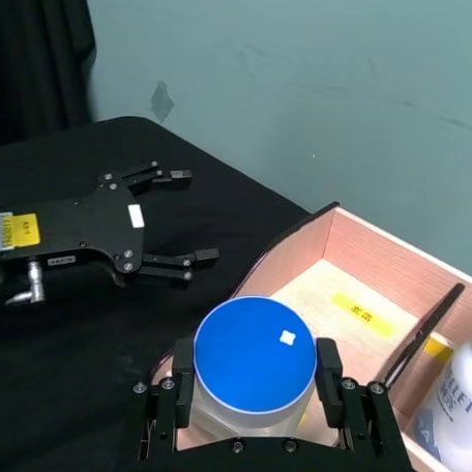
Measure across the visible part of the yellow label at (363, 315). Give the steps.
Real span ≈ 5.0 cm
Edges: (333, 295), (391, 333)
Span in the image = sqrt((391 - 333)^2 + (333 - 295)^2) = 69 px
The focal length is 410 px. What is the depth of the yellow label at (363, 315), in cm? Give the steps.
Depth = focal length * real span / span in the image = 410 * 5.0 / 69 = 29.7 cm
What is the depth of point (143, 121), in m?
0.771
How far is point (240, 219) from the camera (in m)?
0.541
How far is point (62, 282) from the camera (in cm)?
42.9
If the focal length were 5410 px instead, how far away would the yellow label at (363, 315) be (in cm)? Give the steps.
Depth = focal length * real span / span in the image = 5410 * 5.0 / 69 = 392.0 cm
